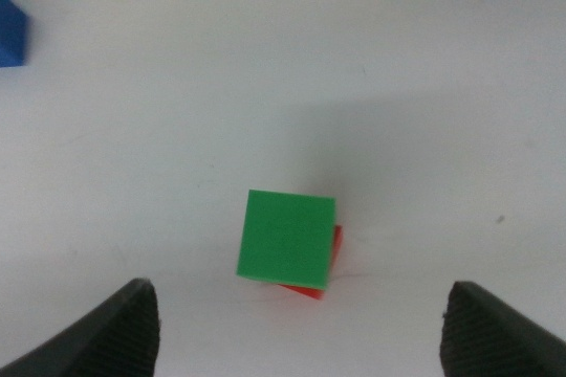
With the gripper opened to 3in, will the green cube fit between the fingers? -> Yes
